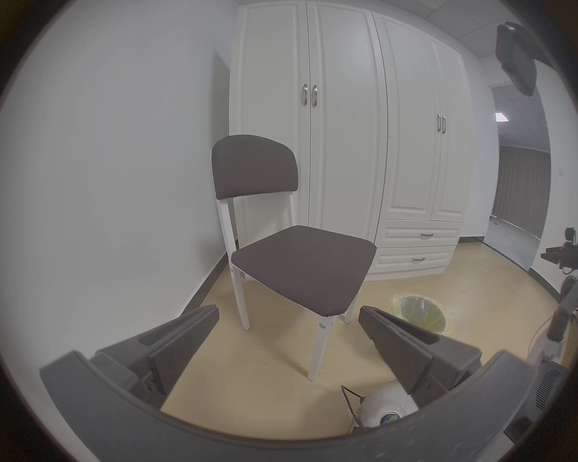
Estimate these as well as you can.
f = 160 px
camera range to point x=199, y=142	28.9 in.
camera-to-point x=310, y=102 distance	23.6 in.
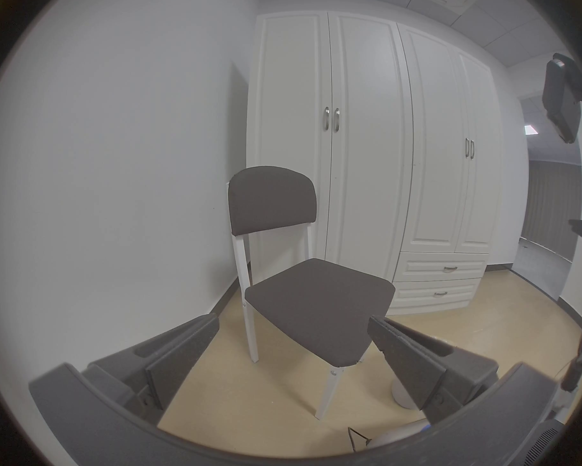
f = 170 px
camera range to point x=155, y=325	17.6 in.
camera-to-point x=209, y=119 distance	27.8 in.
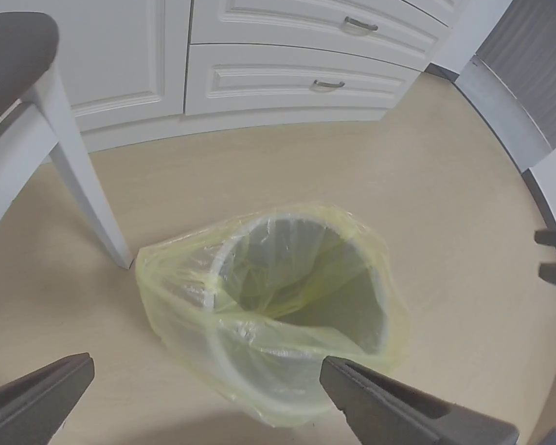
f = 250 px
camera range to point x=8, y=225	13.7 in.
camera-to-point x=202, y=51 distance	17.0 in.
